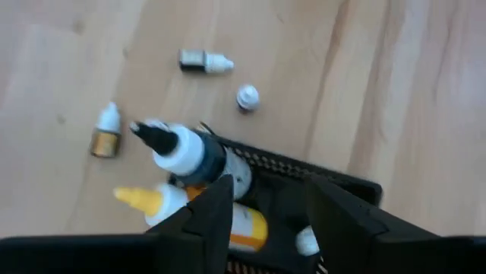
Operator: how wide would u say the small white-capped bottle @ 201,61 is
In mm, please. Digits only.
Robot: 17
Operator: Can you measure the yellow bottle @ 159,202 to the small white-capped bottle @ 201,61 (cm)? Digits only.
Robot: 13.0
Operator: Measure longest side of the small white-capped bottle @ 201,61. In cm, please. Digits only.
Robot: 4.7
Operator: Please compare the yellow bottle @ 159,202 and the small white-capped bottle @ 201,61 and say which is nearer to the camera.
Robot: yellow bottle
